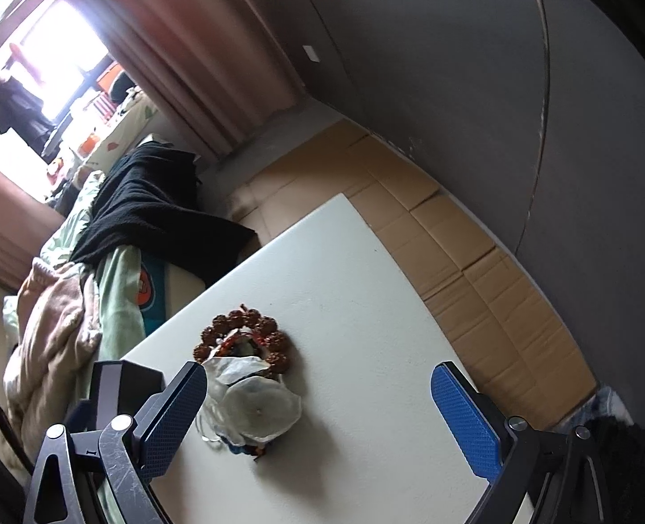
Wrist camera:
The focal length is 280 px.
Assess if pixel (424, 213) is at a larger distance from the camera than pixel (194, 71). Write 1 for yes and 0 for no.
0

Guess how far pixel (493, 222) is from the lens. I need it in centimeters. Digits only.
60.2

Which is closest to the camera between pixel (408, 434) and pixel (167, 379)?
pixel (408, 434)

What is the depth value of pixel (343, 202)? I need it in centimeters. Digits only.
27.4

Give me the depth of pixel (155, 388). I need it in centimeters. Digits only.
25.7

